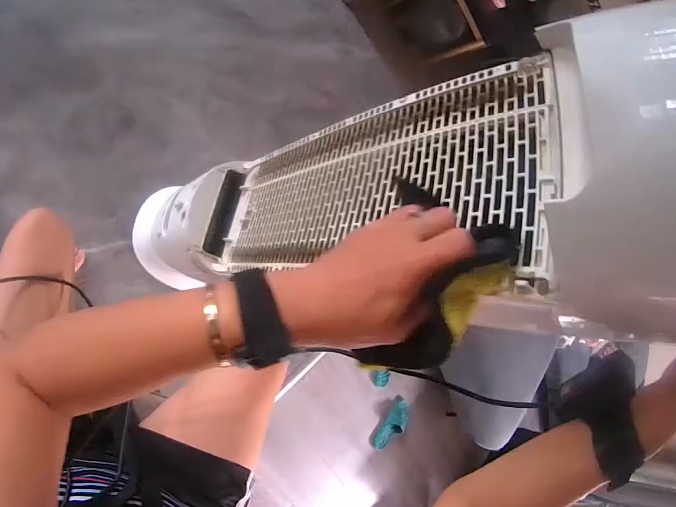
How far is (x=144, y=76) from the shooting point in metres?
0.855

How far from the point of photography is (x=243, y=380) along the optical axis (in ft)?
1.668

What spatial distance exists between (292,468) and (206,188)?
3.328 ft

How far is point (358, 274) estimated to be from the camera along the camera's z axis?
0.226 meters

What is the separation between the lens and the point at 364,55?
1374 mm

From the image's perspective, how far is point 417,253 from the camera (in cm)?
22.4

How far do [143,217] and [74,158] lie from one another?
0.243m

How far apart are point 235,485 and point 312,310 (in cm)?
37.2

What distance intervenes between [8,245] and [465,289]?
50.7 centimetres

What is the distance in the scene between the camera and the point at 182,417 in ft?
1.462

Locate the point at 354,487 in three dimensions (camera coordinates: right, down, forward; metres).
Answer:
(0.088, 0.928, 1.331)

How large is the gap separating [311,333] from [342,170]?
23.9 centimetres

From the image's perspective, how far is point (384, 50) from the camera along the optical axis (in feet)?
4.630

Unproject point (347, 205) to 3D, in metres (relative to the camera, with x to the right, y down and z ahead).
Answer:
(0.010, -0.049, 0.393)

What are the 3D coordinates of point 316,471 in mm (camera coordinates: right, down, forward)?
(-61, 780, 1216)

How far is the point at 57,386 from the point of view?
7.22 inches

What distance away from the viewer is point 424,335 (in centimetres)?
25.6
